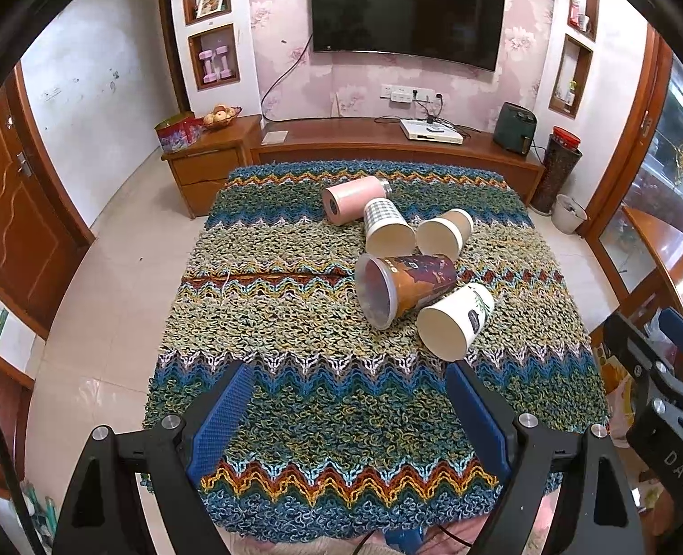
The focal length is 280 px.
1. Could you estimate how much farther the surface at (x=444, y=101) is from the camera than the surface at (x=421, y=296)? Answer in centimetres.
111.8
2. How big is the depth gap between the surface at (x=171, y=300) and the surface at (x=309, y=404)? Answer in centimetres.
87.9
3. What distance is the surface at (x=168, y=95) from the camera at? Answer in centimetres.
213.4
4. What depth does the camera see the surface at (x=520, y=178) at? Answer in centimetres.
140.9
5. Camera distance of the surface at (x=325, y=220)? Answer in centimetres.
47.7
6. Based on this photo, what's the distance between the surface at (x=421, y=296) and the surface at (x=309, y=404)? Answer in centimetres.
18.0
